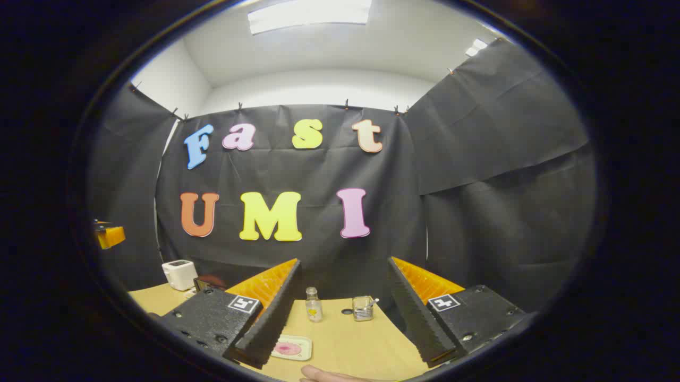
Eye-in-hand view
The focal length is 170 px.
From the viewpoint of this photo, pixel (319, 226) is 888 millimetres away.
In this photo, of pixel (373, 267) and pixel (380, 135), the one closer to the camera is pixel (373, 267).
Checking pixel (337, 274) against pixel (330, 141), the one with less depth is pixel (337, 274).
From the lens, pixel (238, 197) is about 838 millimetres away.
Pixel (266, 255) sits 801 millimetres from the camera.
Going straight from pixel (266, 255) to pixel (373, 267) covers 599 millimetres.
